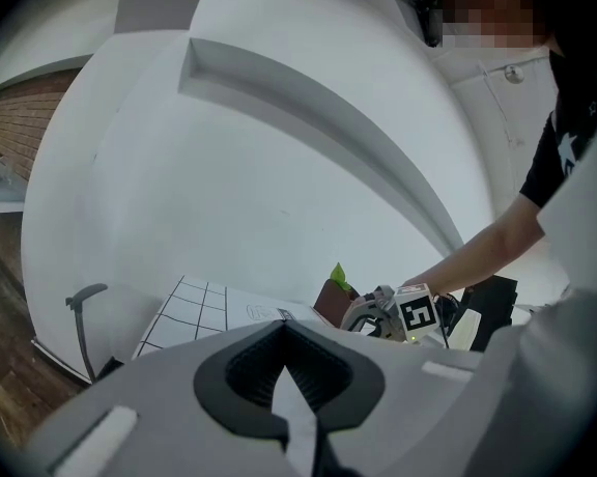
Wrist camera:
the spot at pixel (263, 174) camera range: 53 cm.
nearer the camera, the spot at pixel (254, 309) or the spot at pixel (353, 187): The spot at pixel (254, 309).
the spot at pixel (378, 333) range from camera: 27 cm.
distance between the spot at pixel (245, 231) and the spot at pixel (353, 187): 50 cm.
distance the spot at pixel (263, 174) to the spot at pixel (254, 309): 44 cm.
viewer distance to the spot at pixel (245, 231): 53 cm.
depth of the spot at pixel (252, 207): 53 cm.
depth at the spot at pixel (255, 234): 54 cm.
